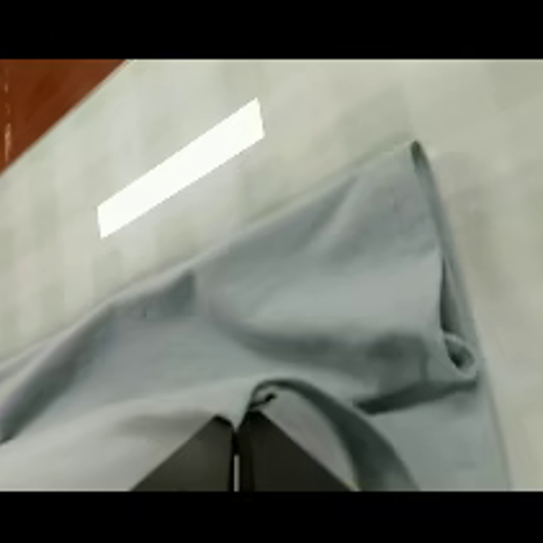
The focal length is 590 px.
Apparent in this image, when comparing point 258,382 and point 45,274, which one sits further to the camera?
point 45,274

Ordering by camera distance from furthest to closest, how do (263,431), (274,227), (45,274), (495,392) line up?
(45,274)
(274,227)
(495,392)
(263,431)

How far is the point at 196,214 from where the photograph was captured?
1.253 feet

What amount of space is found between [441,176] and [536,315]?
7.7 cm

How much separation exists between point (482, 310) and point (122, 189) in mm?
278

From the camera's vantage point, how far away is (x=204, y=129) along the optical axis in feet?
1.270

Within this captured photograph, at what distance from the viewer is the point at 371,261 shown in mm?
294

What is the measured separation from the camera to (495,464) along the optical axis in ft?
0.800

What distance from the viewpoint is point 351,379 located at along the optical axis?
0.282 metres

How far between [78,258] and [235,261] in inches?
7.04

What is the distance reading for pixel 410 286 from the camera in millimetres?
275

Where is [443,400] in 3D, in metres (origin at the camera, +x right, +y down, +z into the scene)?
(0.075, 0.056, 0.260)

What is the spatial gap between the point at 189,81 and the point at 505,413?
0.935 feet

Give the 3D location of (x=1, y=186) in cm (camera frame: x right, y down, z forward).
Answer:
(-25.8, -8.1, 55.5)

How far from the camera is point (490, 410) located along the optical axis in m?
0.249

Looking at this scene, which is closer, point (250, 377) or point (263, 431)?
point (263, 431)

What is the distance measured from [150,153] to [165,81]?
50 millimetres

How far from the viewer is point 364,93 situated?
31.6 cm

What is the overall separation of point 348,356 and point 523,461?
0.280ft

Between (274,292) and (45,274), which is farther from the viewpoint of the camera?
(45,274)

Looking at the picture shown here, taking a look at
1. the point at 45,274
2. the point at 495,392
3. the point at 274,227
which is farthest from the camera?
the point at 45,274

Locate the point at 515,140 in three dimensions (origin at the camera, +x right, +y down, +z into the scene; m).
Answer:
(0.103, -0.055, 0.263)

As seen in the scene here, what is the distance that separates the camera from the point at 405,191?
289 millimetres
